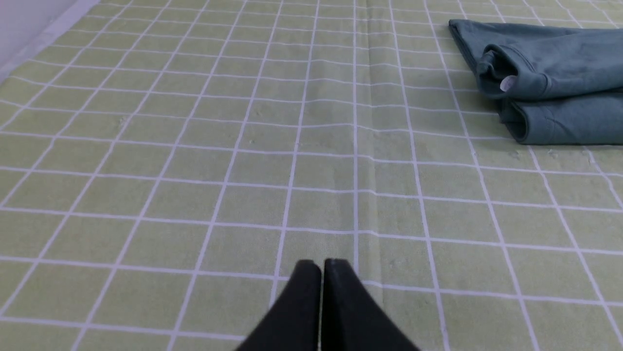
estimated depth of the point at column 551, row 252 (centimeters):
28.3
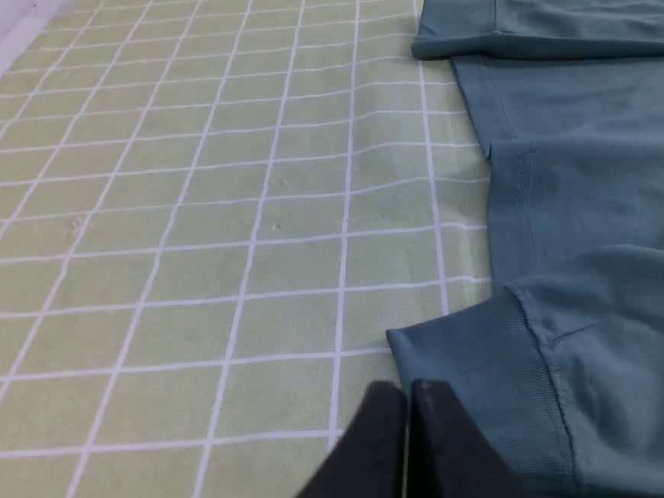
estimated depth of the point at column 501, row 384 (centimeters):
26.4
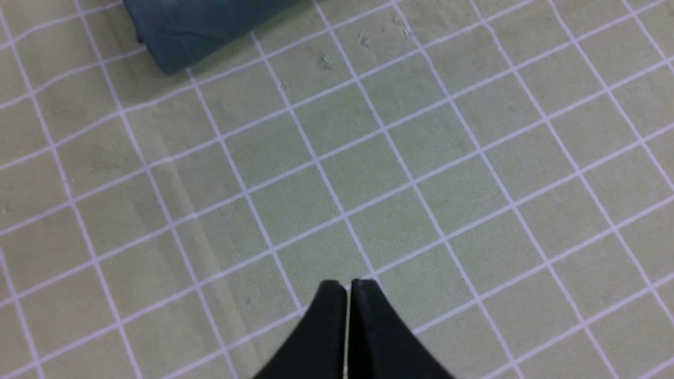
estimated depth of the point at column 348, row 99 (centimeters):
30.7
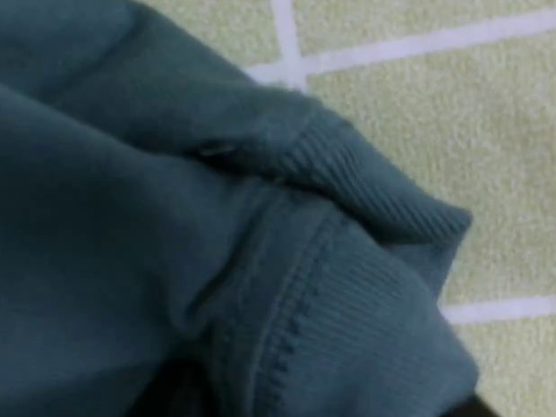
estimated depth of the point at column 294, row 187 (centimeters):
11.5
